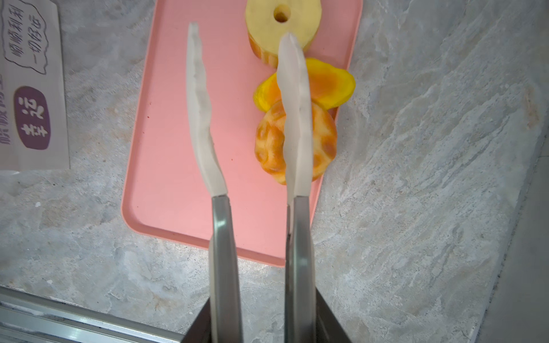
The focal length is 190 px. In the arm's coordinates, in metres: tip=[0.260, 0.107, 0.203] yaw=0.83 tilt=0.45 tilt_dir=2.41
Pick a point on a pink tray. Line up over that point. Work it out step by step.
Pink tray: pixel (166, 201)
Where the gripper would land: (263, 219)
Error right in the image ~ -0.140 m
Error up in the image ~ 0.025 m
Image right, in the arm's axes = (cos(yaw), sin(yaw)) = (cos(0.83), sin(0.83)) = (0.675, 0.738)
Image up, in the arm's axes = (-sin(yaw), cos(yaw)) = (-0.738, 0.675)
Move = error right * image right + error up * image up = -0.140 * (0.675, 0.738) + 0.025 * (-0.738, 0.675) = (-0.113, -0.086) m
Target = tip + move = (0.260, 0.107) + (-0.113, -0.086) = (0.147, 0.021) m
Distance to move = sqrt((-0.113)**2 + (-0.086)**2) = 0.142 m
Lined up already (within 0.02 m)? 0.142 >= 0.02, so no
